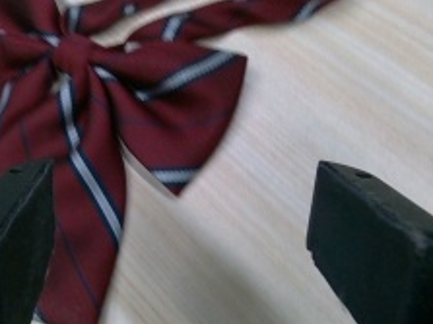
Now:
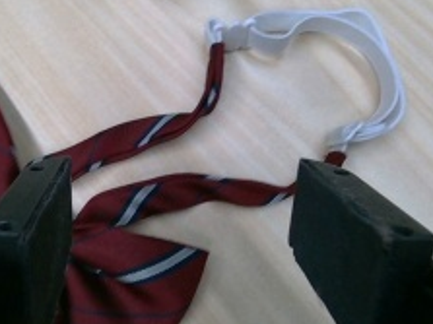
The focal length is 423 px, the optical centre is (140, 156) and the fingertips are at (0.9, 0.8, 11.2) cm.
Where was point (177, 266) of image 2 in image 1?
[217, 68]
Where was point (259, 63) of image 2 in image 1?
out of view
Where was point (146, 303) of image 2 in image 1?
[190, 113]
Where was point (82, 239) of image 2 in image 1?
[123, 56]
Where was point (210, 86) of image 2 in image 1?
out of view
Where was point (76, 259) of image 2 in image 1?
[119, 76]
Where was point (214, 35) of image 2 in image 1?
out of view
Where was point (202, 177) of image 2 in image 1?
[232, 1]
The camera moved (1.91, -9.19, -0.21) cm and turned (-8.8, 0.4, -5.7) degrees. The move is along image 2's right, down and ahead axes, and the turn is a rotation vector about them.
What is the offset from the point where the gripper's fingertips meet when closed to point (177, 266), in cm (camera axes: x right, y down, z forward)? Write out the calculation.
In image 1: (217, 68)
Lens distortion: small
Corrected for the turn = (217, 68) rotated by (8.8, -0.4, 5.7) degrees = (229, 6)
Shift in y = 6 - 266 = -260 px
Pixels from centre = 6 - 156 = -150 px
Depth = (focal length * move down - pixels from centre * move ahead) / shift = (423 * (-9.19) - (-150) * (-0.21)) / (-260) = (-3887.37 - 31.5) / (-260) = -3918.87 / (-260) = 15.1 cm
Right of the camera = (x - centre x) * depth / focal length = (177 - 140) * 15.1 / 423 = 1.3 cm
Down from the camera = (y - centre y) * depth / focal length = (266 - 156) * 15.1 / 423 = 3.9 cm
From the fingertips = (right, down, depth) - fingertips = (1.3, 3.9, 15.1) - (0.9, 0.8, 11.2) = (0.4, 3.1, 3.9) cm
If I closed now, would that point be between the fingertips? no
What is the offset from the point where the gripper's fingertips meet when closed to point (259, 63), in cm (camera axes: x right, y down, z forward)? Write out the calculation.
In image 1: out of view, so can't triangulate
Estimated depth ≈ 17.6 cm
Right of the camera = (x - centre x) * depth / focal length = (259 - 140) * 17.6 / 423 = 5.0 cm
Down from the camera = (y - centre y) * depth / focal length = (63 - 156) * 17.6 / 423 = -3.9 cm
From the fingertips = (right, down, depth) - fingertips = (5.0, -3.9, 17.6) - (0.9, 0.8, 11.2) = (4.1, -4.7, 6.4) cm
If I closed now, would that point be between the fingertips? no
